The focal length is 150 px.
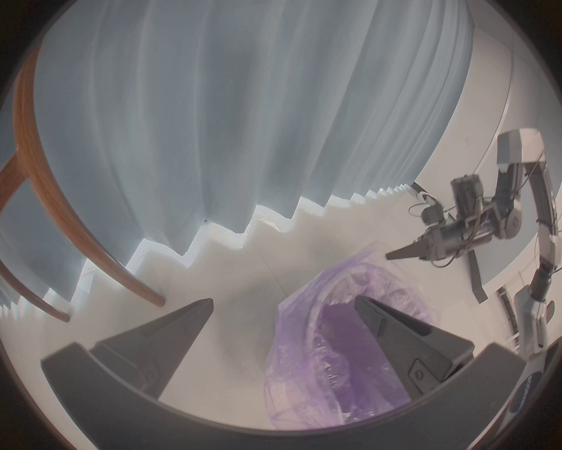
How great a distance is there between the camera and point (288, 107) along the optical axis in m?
0.33

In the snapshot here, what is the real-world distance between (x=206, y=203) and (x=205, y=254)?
0.504 feet

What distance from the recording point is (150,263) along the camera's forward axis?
0.36 m

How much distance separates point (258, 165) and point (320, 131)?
0.18 metres

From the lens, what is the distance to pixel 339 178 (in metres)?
0.58

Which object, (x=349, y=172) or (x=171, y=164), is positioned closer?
(x=171, y=164)

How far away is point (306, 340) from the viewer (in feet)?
0.42

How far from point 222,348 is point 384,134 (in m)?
0.92

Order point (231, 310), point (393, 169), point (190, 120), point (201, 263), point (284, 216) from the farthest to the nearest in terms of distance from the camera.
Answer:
point (393, 169)
point (284, 216)
point (201, 263)
point (231, 310)
point (190, 120)

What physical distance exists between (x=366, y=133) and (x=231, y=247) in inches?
27.44

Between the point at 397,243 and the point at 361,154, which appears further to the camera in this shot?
the point at 397,243

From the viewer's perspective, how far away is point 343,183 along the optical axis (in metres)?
0.72

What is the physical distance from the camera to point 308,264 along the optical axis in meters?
0.49

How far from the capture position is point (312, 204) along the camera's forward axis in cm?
73.4

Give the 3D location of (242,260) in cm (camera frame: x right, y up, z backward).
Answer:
(-11.5, -10.9, -44.9)

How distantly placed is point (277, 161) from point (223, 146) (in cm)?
19.1

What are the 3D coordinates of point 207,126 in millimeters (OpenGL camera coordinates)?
(-151, 207, -265)

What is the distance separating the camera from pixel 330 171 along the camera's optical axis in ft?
1.87

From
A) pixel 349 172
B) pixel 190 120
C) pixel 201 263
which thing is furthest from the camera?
pixel 349 172

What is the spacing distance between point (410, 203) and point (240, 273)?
5.218 ft

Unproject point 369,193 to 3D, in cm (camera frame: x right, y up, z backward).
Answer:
(65.9, 23.1, -101.5)

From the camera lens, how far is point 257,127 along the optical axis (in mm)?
247

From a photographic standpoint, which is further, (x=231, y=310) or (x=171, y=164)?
(x=231, y=310)
